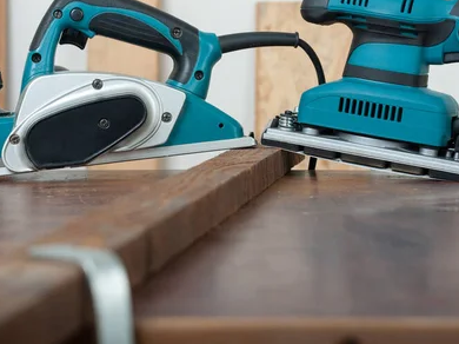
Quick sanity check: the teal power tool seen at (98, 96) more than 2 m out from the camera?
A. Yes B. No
B.
